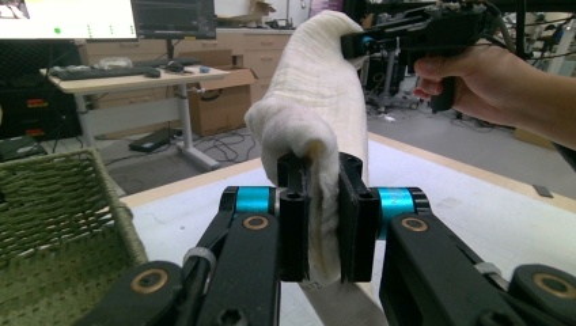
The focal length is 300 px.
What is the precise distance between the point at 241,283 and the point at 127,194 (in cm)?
188.8

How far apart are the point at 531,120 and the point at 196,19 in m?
1.925

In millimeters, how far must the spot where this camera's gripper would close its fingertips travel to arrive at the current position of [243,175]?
454

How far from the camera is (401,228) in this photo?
73mm

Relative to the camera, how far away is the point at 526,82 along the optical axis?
11.20 inches

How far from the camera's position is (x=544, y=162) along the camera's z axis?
234.5cm

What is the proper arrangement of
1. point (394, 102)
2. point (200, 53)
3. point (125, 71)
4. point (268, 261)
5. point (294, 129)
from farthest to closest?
point (394, 102)
point (200, 53)
point (125, 71)
point (294, 129)
point (268, 261)

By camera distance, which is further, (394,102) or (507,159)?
(394,102)

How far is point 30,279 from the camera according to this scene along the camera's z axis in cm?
31.2

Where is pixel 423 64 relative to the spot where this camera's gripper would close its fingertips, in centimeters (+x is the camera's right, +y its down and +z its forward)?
(13.1, -11.0, 19.2)

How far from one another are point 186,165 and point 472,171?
1.809 meters

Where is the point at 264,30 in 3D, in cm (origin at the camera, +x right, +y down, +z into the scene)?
(-24.2, -133.4, 295.7)

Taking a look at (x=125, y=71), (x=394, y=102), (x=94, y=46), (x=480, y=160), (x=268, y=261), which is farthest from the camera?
(x=394, y=102)

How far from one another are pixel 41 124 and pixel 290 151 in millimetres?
2923

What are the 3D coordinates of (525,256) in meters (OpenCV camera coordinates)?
(0.310, 0.122, 0.383)

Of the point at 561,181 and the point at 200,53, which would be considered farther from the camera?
the point at 200,53

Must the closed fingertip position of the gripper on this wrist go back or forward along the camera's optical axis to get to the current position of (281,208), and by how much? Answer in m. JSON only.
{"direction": "back", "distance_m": 0.032}

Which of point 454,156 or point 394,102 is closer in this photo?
point 454,156

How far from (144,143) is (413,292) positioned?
248.4cm

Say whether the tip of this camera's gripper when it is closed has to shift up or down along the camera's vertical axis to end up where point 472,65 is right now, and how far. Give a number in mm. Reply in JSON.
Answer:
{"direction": "up", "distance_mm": 103}

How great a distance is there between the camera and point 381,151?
0.689 m

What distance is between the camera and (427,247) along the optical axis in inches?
2.61

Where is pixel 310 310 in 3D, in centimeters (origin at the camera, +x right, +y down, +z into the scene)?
(2.3, 15.0, 29.9)

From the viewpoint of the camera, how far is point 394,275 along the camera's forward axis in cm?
7.5

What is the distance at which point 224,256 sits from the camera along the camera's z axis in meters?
0.063

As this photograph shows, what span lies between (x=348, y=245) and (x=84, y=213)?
1.277 ft

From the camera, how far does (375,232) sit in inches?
3.33
